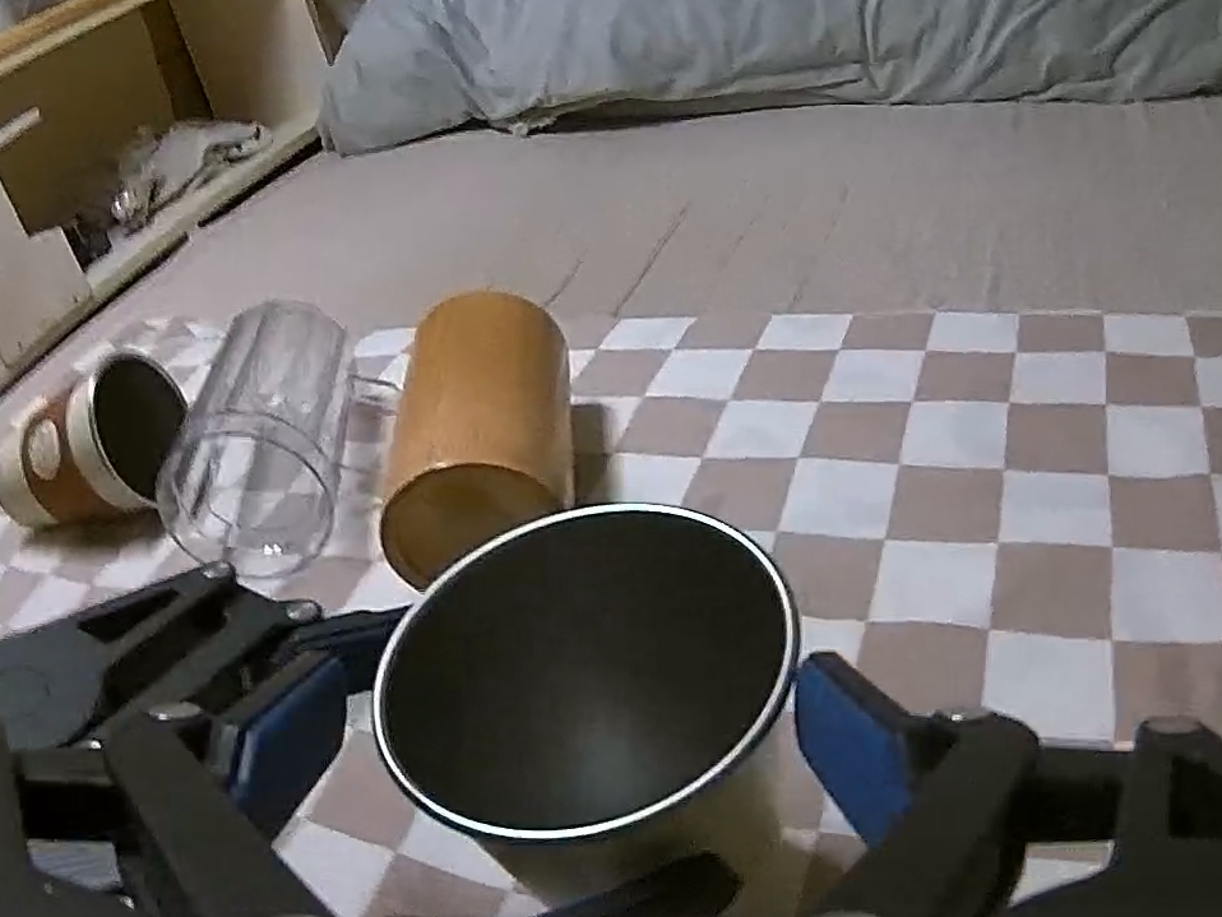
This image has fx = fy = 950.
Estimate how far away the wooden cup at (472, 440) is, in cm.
34.1
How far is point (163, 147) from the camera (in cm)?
105.9
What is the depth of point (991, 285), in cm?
56.6
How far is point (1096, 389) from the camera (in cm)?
33.9
